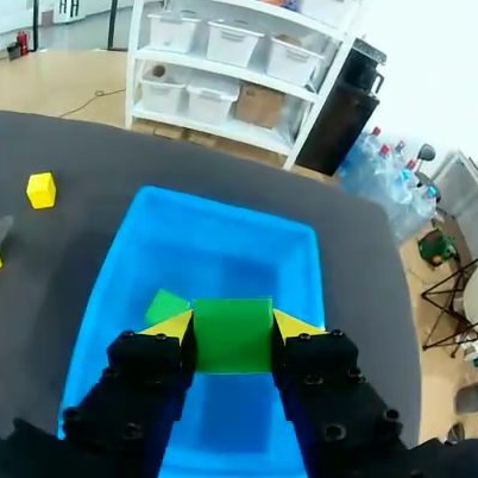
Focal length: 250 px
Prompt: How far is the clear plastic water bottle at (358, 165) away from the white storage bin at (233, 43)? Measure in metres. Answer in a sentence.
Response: Going straight from the clear plastic water bottle at (358, 165) to the white storage bin at (233, 43) covers 1.068 m.

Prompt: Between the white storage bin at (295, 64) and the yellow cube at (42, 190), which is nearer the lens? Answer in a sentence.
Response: Measured from the camera, the closer of the yellow cube at (42, 190) and the white storage bin at (295, 64) is the yellow cube.

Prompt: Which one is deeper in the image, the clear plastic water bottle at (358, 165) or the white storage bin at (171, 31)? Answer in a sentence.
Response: Out of the white storage bin at (171, 31) and the clear plastic water bottle at (358, 165), the one further from the camera is the clear plastic water bottle.

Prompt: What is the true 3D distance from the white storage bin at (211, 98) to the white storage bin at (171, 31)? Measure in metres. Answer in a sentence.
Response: Measured in 3D, the distance from the white storage bin at (211, 98) to the white storage bin at (171, 31) is 0.470 m.

